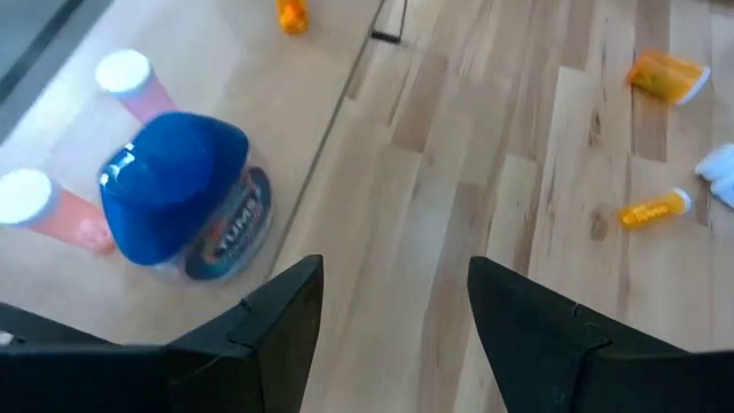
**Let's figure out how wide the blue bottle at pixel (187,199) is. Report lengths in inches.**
Somewhere near 3.3 inches.

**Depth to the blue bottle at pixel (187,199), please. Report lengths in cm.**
Around 13.8 centimetres.

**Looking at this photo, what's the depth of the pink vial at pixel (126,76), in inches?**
Roughly 7.3 inches.

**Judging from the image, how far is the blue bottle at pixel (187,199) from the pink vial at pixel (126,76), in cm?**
9.6 centimetres or so.

